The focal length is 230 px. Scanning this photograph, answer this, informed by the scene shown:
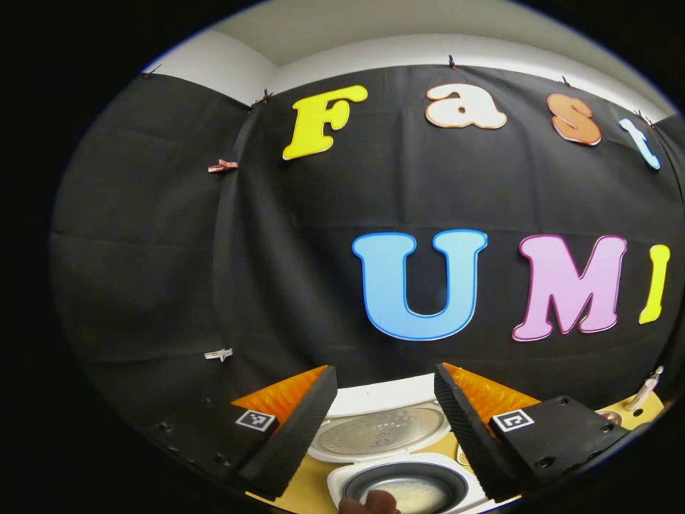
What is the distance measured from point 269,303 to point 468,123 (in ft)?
2.814

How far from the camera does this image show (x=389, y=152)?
571 mm

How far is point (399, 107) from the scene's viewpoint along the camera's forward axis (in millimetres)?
559

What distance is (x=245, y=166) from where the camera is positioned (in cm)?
75.4

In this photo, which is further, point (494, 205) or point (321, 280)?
point (321, 280)

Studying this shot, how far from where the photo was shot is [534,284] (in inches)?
15.77

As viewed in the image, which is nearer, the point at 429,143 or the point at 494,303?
the point at 494,303

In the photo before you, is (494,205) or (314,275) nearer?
(494,205)

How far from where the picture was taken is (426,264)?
52.6cm

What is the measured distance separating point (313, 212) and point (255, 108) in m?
0.756

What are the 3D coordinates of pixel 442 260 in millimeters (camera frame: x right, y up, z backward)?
(240, -8, -511)

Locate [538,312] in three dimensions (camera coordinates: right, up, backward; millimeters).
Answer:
(473, -156, -391)

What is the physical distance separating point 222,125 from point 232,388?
117.0 centimetres

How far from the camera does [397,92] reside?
1.846 ft

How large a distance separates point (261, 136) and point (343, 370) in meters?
0.988

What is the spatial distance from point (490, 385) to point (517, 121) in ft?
2.435

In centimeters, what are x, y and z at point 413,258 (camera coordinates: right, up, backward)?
(17.3, -0.3, -53.9)

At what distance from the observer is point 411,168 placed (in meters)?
0.545

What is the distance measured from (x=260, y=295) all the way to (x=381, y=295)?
1.301 feet

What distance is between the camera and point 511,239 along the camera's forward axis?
0.434 m

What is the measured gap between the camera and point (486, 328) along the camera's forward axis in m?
0.452
